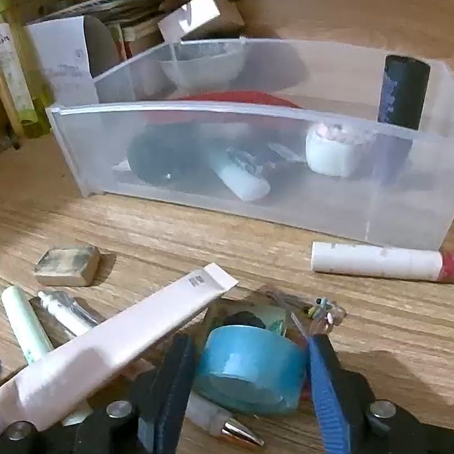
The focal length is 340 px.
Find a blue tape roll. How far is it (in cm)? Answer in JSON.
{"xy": [252, 368], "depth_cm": 10.2}
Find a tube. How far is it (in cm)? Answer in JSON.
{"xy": [372, 261], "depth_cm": 16.1}
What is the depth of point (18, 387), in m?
0.111
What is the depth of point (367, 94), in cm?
25.5
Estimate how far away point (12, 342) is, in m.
0.157
